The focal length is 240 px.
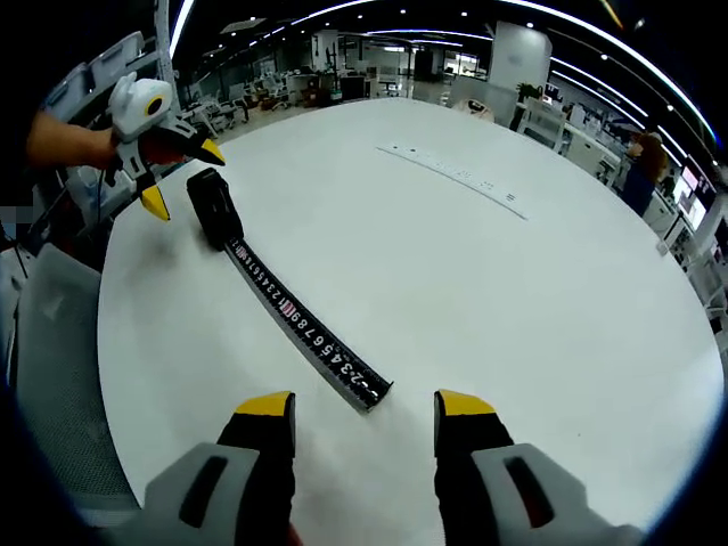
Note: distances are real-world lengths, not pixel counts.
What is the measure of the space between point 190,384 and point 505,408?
25.8 cm

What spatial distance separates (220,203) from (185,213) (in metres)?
0.180

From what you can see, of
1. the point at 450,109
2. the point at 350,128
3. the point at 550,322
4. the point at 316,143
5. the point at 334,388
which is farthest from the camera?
the point at 450,109

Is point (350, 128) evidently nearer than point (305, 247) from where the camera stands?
No

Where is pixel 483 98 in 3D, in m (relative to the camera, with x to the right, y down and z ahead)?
(0.733, -1.093, 1.067)

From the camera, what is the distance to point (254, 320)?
0.194 metres

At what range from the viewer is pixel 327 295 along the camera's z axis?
8.25 inches

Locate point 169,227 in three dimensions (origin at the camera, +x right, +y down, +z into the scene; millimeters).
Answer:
(-325, -79, 300)

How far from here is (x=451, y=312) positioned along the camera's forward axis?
19.5cm

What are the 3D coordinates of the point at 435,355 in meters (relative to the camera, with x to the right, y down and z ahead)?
(0.055, 0.063, 0.172)

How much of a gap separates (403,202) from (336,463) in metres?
0.287

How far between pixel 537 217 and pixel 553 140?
2.688 metres

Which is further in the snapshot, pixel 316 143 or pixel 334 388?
pixel 316 143

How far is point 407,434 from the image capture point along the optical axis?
13.5 cm

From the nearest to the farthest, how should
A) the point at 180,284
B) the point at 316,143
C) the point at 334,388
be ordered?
1. the point at 334,388
2. the point at 180,284
3. the point at 316,143

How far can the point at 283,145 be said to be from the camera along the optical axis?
0.464m

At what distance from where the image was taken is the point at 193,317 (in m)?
0.195

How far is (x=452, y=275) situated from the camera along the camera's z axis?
0.221 m

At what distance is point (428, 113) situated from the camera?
663 mm

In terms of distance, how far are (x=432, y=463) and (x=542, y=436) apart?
9.5 centimetres

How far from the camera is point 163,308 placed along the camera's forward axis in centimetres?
20.1

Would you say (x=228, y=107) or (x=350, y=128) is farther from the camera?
(x=228, y=107)

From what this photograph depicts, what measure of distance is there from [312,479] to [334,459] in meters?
0.022
